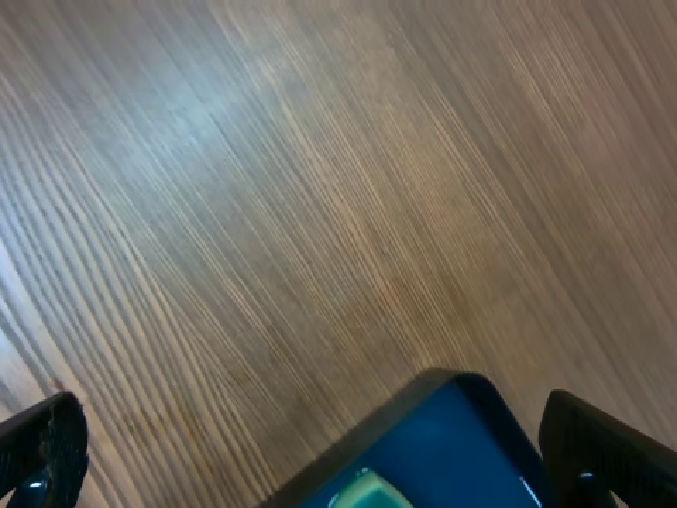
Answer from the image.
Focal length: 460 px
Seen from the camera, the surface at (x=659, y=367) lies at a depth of 38.8 centimeters.
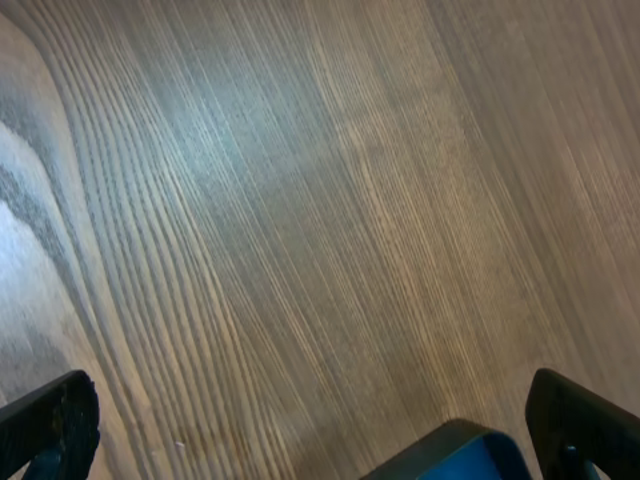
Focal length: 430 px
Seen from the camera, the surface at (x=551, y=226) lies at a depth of 36.8 centimeters.
